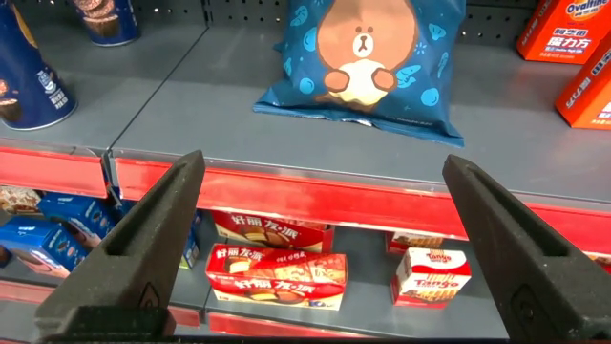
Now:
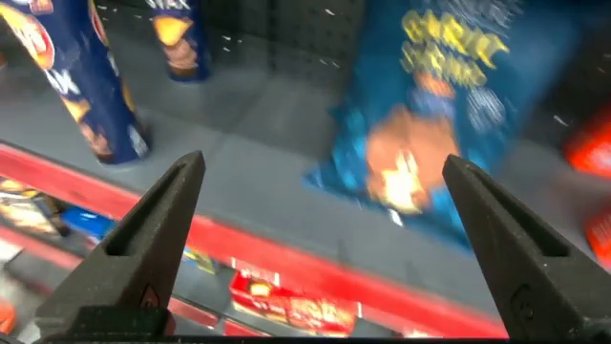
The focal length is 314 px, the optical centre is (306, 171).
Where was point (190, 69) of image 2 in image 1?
[110, 22]
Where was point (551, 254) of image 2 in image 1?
on the gripper
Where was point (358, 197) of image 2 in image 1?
[319, 108]
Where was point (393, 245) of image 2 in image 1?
[366, 146]
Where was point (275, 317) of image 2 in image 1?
[261, 295]
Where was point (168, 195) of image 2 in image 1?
on the gripper
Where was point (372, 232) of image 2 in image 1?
[341, 139]
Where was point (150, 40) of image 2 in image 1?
[65, 14]
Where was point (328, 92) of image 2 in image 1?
[271, 32]
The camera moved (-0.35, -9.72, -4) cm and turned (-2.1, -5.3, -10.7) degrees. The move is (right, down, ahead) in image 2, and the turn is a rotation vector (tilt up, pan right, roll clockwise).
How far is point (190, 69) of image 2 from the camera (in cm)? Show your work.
Same point in image 1: (110, 22)
Lens distortion: small
With the camera's turn undone = (110, 22) rotated by (2.1, 5.3, 10.7) degrees = (175, -15)
Disparity in y = -15 − 69 = -84 px
Pixels from centre = -15 − 171 = -186 px
Depth = (focal length × move down − pixels from centre × move ahead) ÷ disparity = (314 × (-9.72) − (-186) × (-4)) ÷ (-84) = (-3052.08 − 744) ÷ (-84) = -3796.08 ÷ (-84) = 45.2 cm
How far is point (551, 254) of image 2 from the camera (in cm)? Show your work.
Same point in image 1: it moves with the camera, so can't triangulate
Depth ≈ 7.8 cm
